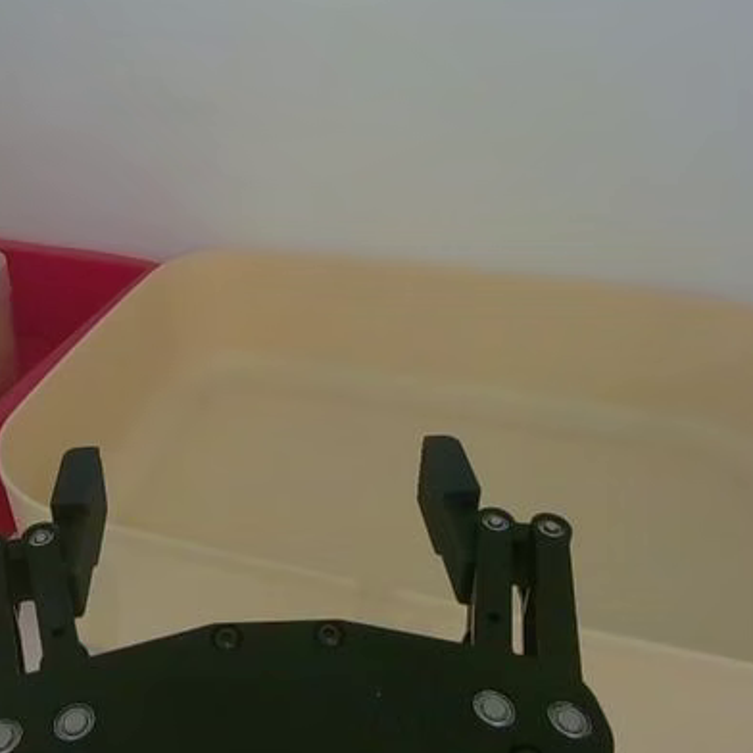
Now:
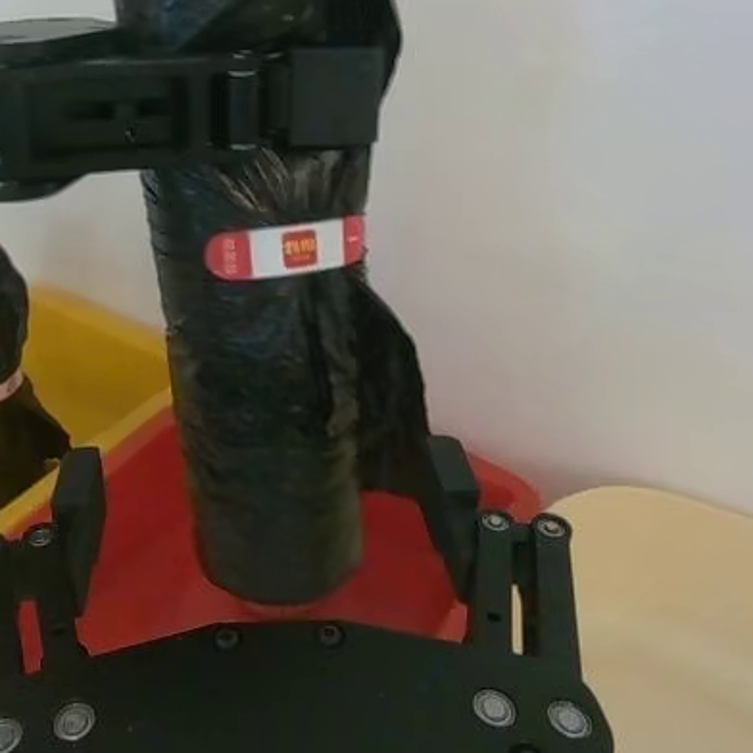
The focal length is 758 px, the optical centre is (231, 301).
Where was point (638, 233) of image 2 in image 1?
[190, 60]
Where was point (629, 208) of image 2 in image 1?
[180, 43]
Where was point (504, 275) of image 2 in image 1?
[117, 112]
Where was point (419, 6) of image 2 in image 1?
out of view
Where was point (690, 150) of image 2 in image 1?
out of view
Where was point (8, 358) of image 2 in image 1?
out of view
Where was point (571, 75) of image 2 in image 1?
out of view
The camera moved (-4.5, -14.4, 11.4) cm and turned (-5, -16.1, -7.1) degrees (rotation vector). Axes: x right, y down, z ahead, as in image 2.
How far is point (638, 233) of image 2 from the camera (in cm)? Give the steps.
Match in image 1: (190, 60)
Lens distortion: small
With the camera's turn undone = (190, 60) rotated by (5, 16.1, 7.1) degrees = (445, -14)
Disparity in y = -14 - 233 = -247 px
Pixels from centre = -14 - 301 = -315 px
Depth = (focal length · move down - pixels from centre · move ahead) / disparity = (758 · (-14.4) - (-315) · 11.4) / (-247) = (-10915.2 - (-3591)) / (-247) = -7324.2 / (-247) = 29.7 cm
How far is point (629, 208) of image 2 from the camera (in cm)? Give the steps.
Match in image 1: (180, 43)
Lens distortion: small
With the camera's turn undone = (180, 43) rotated by (5, 16.1, 7.1) degrees = (436, -33)
Disparity in y = -33 - 208 = -241 px
Pixels from centre = -33 - 301 = -334 px
Depth = (focal length · move down - pixels from centre · move ahead) / disparity = (758 · (-14.4) - (-334) · 11.4) / (-241) = (-10915.2 - (-3807.6)) / (-241) = -7107.6 / (-241) = 29.5 cm
